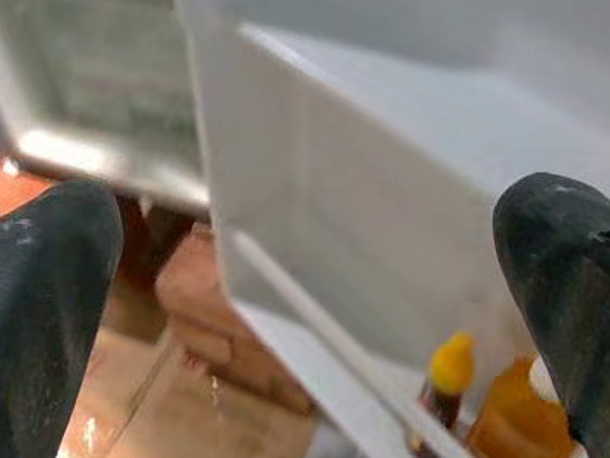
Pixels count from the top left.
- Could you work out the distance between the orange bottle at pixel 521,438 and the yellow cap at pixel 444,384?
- Around 6.8 centimeters
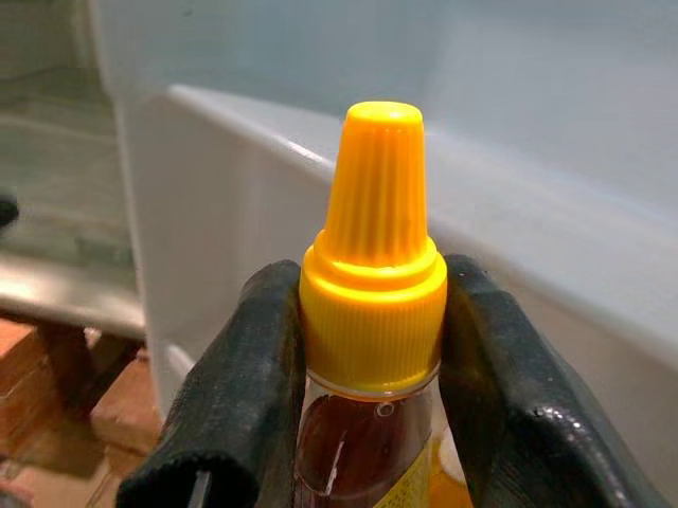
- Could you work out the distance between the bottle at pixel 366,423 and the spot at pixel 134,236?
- Around 28.0 centimeters
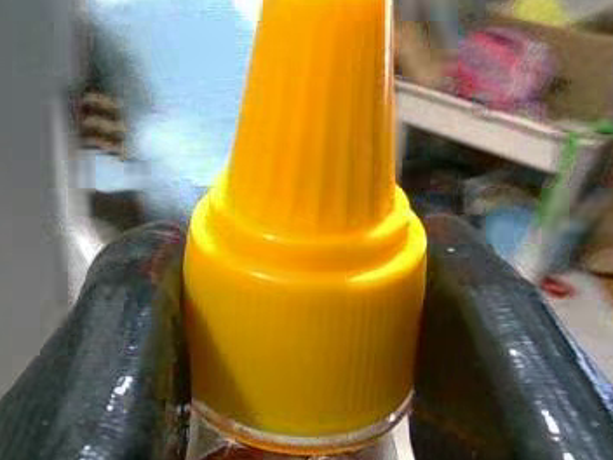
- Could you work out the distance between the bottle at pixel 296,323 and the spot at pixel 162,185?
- Around 76.5 centimeters
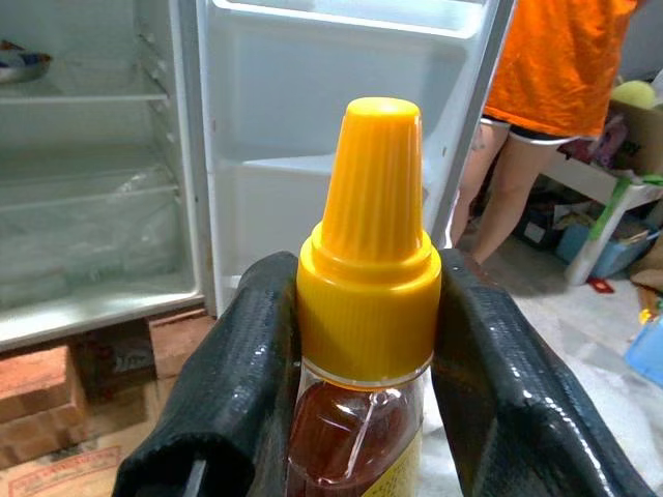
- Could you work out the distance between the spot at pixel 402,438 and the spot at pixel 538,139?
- Around 115.7 centimeters
